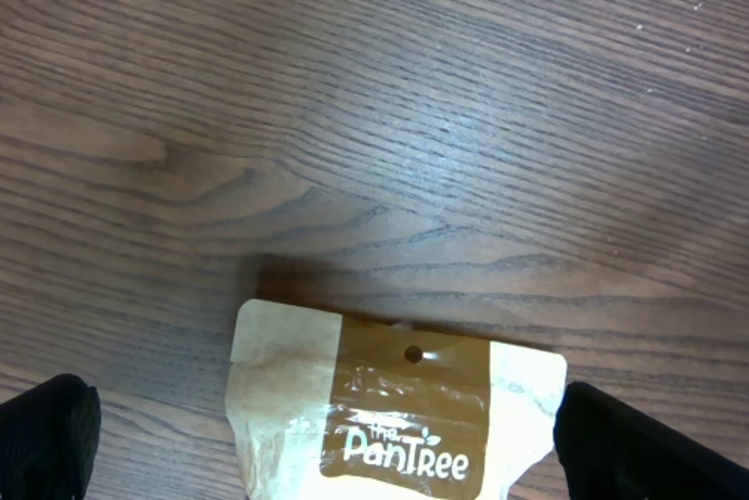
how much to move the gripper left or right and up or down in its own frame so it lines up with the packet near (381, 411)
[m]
It's 0.025 m to the right and 0.078 m down.

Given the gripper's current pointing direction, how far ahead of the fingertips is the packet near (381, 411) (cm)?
Something like 7.3 cm.

